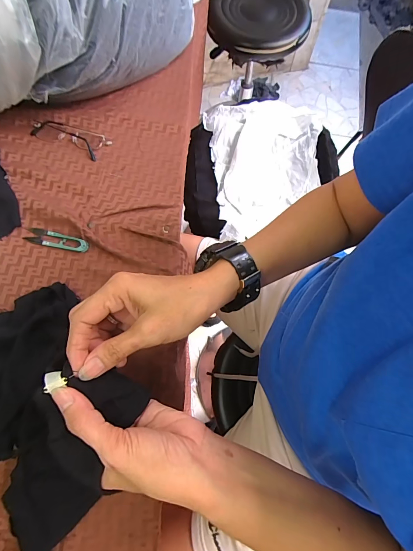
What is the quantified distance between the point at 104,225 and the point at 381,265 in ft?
1.27

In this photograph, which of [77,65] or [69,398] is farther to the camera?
[77,65]

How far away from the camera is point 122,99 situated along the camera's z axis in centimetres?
54.6

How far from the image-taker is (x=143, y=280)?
24.2 centimetres

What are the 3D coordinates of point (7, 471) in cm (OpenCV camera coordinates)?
(-24.1, 23.8, 35.3)

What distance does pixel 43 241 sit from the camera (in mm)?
453

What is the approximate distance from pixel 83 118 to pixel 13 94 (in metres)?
0.11

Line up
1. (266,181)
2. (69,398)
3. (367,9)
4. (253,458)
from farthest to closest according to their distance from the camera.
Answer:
(367,9)
(266,181)
(253,458)
(69,398)

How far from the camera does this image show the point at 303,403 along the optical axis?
1.107ft

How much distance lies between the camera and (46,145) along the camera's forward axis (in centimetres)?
51.3

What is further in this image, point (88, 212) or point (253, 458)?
point (88, 212)

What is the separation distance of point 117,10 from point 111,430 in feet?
1.75

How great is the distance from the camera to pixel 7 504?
0.33m

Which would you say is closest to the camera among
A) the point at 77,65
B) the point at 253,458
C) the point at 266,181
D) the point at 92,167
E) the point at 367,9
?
the point at 253,458

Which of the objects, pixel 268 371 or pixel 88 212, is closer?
pixel 268 371

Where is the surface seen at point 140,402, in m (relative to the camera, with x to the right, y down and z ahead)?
(-0.058, 0.110, 0.254)

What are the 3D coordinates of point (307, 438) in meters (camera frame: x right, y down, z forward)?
(0.116, 0.187, 0.335)

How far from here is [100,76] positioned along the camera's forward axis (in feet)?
1.53

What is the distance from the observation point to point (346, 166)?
2.249ft

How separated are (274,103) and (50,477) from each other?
80.8cm

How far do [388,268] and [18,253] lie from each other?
485 millimetres

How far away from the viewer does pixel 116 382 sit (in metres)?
0.25

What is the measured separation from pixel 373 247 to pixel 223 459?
204mm
